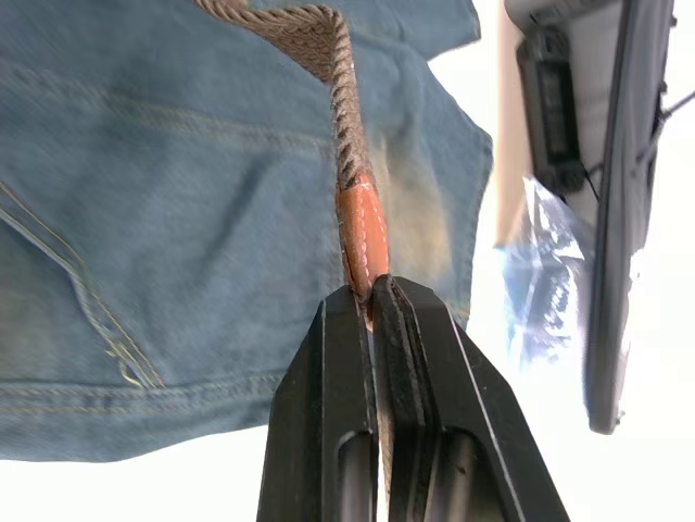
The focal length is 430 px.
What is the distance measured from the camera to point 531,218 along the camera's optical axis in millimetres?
443

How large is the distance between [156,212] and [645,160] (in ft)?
1.571

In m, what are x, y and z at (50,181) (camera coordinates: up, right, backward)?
(0.033, -0.133, -0.189)

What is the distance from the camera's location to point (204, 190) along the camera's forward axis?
0.794 ft

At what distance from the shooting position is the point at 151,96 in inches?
8.65

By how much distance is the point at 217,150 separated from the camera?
247mm

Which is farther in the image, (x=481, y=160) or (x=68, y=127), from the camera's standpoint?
(x=481, y=160)

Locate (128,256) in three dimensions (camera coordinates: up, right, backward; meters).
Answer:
(0.000, -0.111, -0.215)

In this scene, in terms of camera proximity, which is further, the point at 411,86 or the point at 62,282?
the point at 411,86

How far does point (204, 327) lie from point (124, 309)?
1.70 inches

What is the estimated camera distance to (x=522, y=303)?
44.6 centimetres

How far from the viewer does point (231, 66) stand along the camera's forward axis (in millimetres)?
247

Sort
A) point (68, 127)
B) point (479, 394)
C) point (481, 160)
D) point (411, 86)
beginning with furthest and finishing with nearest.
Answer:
1. point (481, 160)
2. point (411, 86)
3. point (68, 127)
4. point (479, 394)

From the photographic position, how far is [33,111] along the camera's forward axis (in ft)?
0.603

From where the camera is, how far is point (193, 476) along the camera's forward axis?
239 millimetres

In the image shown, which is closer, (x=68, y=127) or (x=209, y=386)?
(x=68, y=127)

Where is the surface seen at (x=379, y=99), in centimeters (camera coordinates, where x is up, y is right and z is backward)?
(11.9, 2.5, -32.4)

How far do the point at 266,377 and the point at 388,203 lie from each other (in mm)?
167

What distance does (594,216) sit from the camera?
1.454ft

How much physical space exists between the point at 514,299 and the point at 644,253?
175mm

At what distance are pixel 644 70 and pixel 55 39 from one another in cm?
50.0

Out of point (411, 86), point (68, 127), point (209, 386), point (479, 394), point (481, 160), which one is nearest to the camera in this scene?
point (479, 394)

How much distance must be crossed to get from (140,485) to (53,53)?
21.4 centimetres
